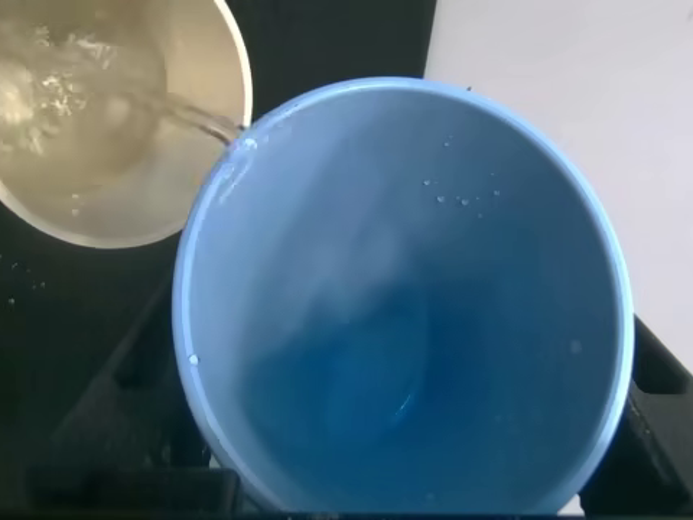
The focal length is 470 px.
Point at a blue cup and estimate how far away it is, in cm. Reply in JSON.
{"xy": [400, 296], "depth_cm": 12.7}
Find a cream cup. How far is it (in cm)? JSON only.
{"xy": [75, 116], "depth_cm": 17.4}
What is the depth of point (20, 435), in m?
0.233
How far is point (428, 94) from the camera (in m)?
0.083
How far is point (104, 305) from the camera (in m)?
0.246
